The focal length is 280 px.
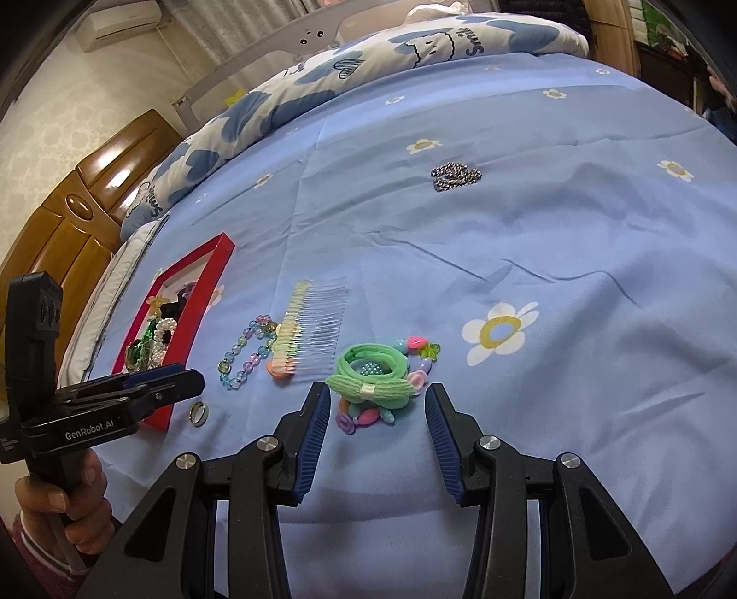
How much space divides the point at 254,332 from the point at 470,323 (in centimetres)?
18.4

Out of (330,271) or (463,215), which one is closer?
(463,215)

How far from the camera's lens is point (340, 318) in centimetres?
20.9

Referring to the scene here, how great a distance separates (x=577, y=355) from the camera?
11.5 cm

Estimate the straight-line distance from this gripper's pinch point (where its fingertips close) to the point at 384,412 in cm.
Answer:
2.4

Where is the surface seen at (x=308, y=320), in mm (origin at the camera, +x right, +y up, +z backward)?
(-51, -3, -218)

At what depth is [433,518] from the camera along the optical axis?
0.347 ft

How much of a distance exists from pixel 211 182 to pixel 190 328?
71.2cm

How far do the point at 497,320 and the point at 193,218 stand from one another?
2.387 feet

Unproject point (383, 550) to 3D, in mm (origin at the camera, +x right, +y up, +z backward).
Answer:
(4, -114, -103)

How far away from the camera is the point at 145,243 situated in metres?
0.701

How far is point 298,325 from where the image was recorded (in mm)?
218

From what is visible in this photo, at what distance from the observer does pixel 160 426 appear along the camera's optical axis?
20.4cm

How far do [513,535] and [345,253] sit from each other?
243 mm

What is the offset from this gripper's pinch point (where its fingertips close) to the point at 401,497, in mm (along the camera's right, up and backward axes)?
(12, -51, 12)

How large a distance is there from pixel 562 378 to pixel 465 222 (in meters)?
0.149

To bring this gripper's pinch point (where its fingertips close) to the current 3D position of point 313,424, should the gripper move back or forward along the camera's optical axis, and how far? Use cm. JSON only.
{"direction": "back", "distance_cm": 3.7}

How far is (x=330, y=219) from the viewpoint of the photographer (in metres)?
0.300

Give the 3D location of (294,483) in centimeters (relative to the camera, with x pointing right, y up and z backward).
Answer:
(-2.1, -4.5, -6.5)

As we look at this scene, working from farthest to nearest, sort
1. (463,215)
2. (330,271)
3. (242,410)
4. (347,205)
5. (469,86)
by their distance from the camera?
(469,86) > (347,205) > (330,271) > (463,215) > (242,410)

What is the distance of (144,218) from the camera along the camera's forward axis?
2.616ft

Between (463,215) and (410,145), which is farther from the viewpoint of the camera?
(410,145)

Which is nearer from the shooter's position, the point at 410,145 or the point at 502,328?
the point at 502,328

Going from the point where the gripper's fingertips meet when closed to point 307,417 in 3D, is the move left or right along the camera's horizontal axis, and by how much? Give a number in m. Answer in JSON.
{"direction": "left", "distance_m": 0.024}

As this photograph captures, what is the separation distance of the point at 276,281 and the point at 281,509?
0.210 metres

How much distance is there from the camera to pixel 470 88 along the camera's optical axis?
0.423 meters

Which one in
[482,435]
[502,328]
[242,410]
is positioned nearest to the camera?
[482,435]
